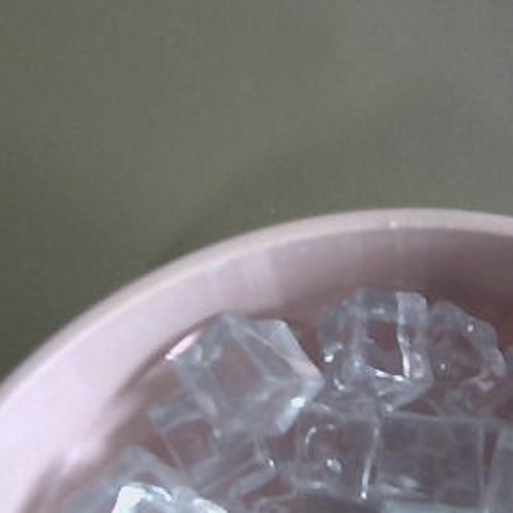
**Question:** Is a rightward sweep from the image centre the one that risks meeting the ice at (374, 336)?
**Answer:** yes

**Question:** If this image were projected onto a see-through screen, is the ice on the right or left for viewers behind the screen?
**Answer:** left

